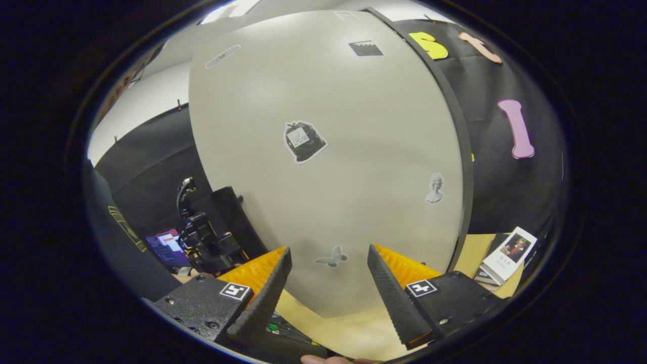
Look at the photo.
What depth would a depth sensor at the camera report for the spot at pixel (224, 297) (cm)?
Answer:
It's about 6 cm away.
What's the range from the camera to the spot at pixel (431, 282) (cm)?
Answer:
7 cm, roughly.
What depth does the camera see the spot at pixel (250, 292) at (cm)?
Answer:
Looks like 7 cm.
Quick one: depth of the spot at pixel (225, 300) (cm)?
Answer:
Roughly 6 cm from the viewpoint.
Can you tell how far the spot at pixel (179, 171) is from the camera (cm)?
Answer:
Roughly 58 cm from the viewpoint.
How far away from the viewer does the spot at pixel (257, 299) sit (cm)?
Answer:
7 cm.
